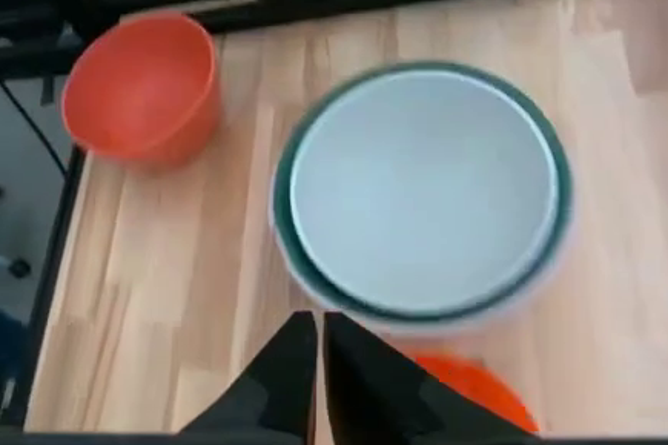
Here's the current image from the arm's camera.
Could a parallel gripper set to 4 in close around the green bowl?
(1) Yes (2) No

2

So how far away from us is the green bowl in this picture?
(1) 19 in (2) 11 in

2

